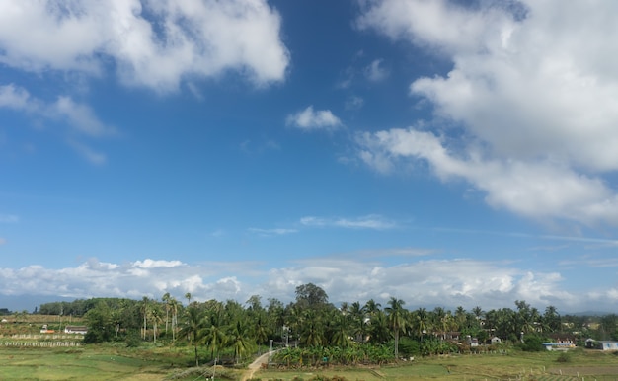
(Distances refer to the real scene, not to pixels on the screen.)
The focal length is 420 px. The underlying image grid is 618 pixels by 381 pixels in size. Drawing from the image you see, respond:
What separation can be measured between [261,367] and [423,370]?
2624 centimetres

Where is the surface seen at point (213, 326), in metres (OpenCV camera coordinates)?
(-14.45, 20.59, 64.19)

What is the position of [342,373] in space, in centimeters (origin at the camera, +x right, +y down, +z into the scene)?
(506, 2800, 6469)

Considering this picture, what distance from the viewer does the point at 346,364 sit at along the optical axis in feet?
242

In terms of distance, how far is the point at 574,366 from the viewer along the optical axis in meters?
71.0

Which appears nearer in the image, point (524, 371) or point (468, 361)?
point (524, 371)

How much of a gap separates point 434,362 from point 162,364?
48.8 meters

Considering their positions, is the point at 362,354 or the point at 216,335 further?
the point at 362,354

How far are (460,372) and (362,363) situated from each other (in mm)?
17895

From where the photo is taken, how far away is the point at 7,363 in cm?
6353

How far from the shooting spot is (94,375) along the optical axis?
55.4m

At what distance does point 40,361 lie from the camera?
218 feet

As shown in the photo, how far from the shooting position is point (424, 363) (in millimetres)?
78438

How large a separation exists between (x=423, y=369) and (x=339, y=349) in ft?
48.8

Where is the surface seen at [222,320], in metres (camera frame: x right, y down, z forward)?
(-13.83, 20.79, 67.75)

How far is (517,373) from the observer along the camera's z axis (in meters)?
60.7

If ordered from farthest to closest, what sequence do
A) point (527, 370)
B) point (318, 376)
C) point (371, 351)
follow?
point (371, 351) → point (527, 370) → point (318, 376)

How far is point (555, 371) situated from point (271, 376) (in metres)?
43.1

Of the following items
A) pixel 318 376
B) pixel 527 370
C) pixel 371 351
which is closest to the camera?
pixel 318 376

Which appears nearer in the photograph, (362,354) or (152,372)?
(152,372)

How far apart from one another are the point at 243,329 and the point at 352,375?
19.4 meters

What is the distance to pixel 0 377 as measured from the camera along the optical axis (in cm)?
5072

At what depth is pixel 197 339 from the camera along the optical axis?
64.9 metres
